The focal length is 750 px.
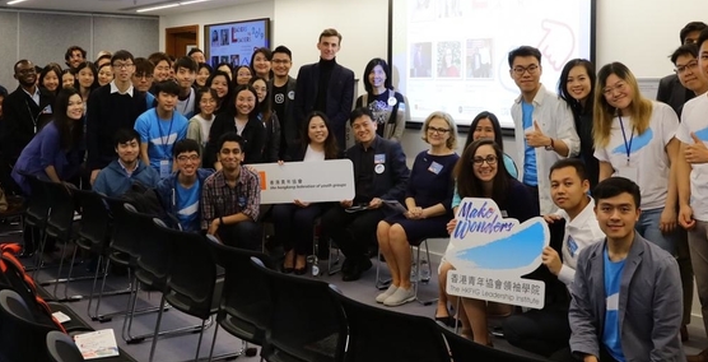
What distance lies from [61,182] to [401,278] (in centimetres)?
261

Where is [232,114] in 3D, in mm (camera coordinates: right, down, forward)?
(-1042, -573, 6401)

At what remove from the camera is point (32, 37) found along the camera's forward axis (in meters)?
12.8

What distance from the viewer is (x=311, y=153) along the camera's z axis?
609 cm

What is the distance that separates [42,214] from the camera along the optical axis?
5.86m

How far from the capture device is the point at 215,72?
7190 mm

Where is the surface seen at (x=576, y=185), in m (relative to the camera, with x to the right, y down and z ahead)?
(1.00, 0.02, 3.42)

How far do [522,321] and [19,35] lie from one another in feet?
38.4

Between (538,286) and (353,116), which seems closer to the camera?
(538,286)

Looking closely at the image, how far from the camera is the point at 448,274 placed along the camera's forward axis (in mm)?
3513

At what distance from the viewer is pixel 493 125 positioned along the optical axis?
16.9 ft

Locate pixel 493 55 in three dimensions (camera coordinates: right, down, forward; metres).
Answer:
(1.31, -1.18, 7.06)

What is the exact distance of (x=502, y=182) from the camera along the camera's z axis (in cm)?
442

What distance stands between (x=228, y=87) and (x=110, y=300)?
7.51 feet

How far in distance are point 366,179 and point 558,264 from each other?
298cm

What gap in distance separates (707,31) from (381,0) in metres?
5.06

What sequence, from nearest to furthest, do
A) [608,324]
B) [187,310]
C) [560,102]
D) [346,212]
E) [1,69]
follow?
[608,324] < [187,310] < [560,102] < [346,212] < [1,69]

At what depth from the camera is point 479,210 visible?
3583 millimetres

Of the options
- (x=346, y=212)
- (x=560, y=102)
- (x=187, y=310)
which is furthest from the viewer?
(x=346, y=212)

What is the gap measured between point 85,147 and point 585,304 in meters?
4.71

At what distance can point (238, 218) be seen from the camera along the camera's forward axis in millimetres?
5339

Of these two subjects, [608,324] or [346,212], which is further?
[346,212]

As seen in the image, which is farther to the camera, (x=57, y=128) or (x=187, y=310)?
(x=57, y=128)
